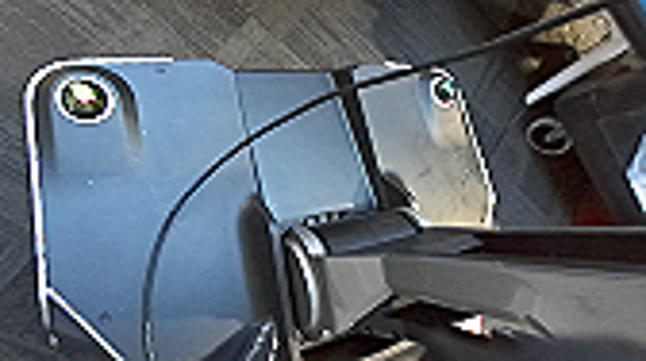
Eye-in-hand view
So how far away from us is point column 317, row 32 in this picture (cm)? 85 cm
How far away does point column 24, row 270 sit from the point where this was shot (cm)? 55 cm
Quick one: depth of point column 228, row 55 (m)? 0.74 m
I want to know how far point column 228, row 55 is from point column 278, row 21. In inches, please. 6 in
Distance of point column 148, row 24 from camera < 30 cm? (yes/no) no
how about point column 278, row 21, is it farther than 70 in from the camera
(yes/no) no
